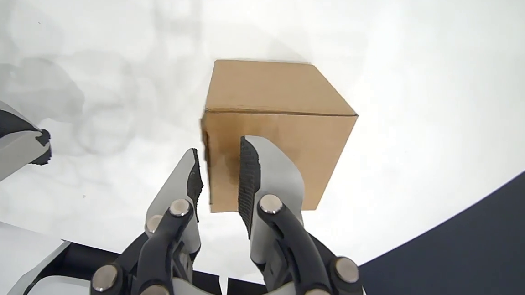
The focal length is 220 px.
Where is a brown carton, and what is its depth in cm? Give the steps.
Pixel: (285, 103)
Endpoints: (203, 136), (348, 136)
Span in the image = 348 - 203 = 145 px
Actual span ~ 8.4 cm
Distance from the camera = focal length * actual span / span in the image = 220 * 8.4 / 145 = 12.7 cm
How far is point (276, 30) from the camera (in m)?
0.163
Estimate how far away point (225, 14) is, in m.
0.155
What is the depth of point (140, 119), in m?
0.209
